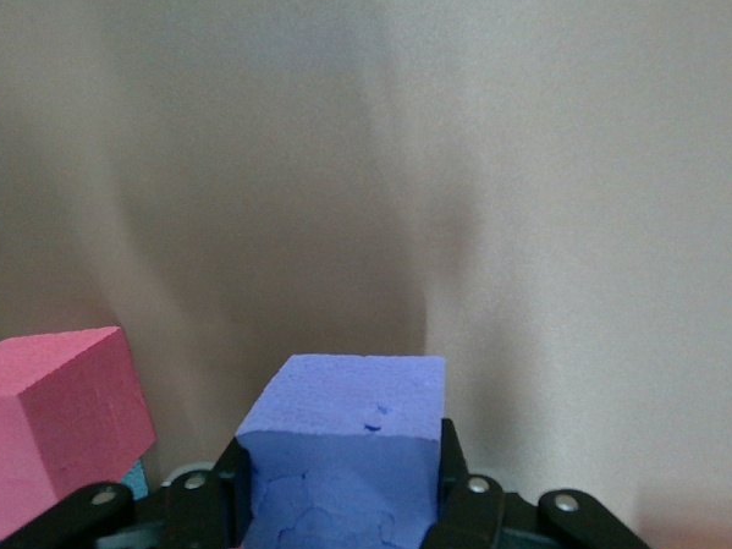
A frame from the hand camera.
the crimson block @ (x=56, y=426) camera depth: 0.174 metres
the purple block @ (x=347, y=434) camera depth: 0.127 metres
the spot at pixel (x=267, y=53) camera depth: 0.181 metres
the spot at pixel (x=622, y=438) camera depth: 0.209 metres
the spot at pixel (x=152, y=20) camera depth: 0.182 metres
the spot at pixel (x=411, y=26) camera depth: 0.174 metres
